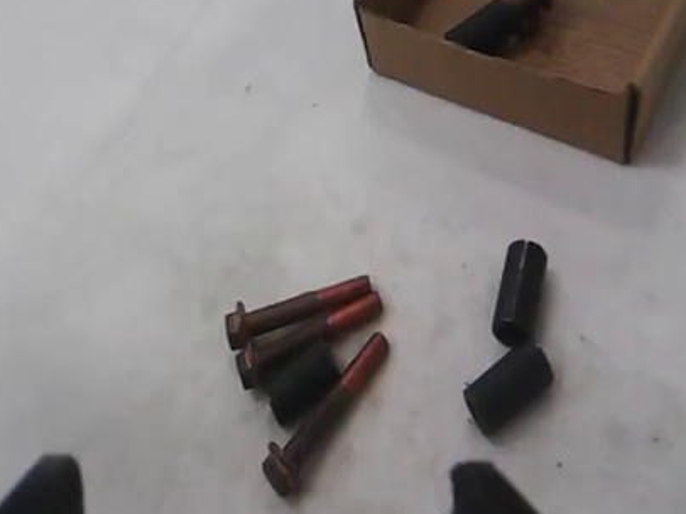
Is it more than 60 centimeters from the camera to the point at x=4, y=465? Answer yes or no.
No.
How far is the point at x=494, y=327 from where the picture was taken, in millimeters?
Its depth is about 332 millimeters.
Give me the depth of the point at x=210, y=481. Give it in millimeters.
It's 340 millimeters away.
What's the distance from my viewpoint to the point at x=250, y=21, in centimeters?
Close to 49.9 centimeters.
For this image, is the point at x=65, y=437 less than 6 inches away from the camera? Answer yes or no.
No.
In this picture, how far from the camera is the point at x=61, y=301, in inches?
It's 16.3 inches away.
